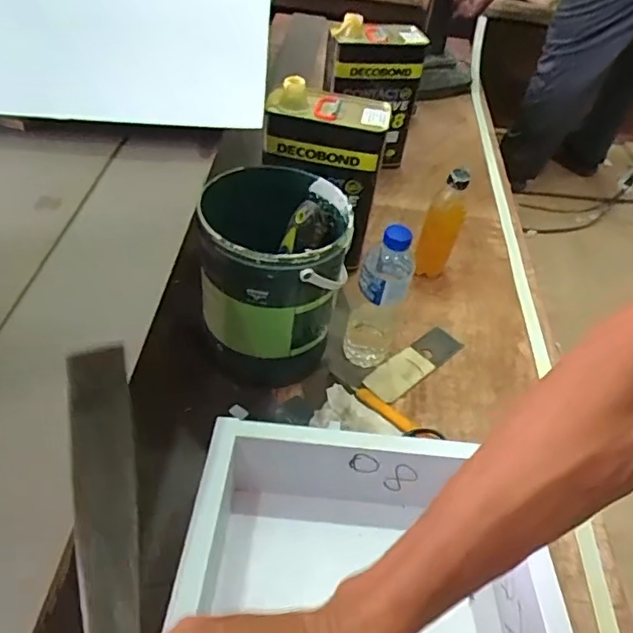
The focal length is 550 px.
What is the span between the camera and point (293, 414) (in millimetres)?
688

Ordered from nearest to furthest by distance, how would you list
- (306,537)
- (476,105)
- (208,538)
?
(208,538)
(306,537)
(476,105)

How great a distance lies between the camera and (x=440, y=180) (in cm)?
116.0

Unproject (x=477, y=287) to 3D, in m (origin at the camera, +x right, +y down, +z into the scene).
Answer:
(0.268, -0.048, 0.907)

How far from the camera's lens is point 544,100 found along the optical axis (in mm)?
1554

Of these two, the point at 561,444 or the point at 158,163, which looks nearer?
the point at 561,444

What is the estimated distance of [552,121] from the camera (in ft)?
5.305

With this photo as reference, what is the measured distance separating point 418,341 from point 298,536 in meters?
0.344

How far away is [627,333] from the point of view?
29.1cm

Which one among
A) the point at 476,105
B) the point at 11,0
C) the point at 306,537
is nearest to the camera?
the point at 306,537

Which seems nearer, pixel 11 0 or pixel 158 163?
pixel 158 163

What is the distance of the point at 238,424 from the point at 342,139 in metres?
0.405

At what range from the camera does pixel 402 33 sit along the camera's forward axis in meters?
1.010

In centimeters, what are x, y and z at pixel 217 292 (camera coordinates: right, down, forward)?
(-10.9, -2.7, 60.0)

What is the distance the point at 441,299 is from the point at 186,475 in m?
0.478

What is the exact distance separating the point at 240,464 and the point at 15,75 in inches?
47.11

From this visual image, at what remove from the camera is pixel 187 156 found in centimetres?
58.9

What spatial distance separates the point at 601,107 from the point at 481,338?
4.036ft

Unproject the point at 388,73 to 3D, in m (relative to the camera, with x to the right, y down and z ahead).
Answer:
(0.128, -0.436, 0.979)

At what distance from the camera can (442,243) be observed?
86.6 centimetres

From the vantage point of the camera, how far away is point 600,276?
1.591m

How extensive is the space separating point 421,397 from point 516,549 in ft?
1.463
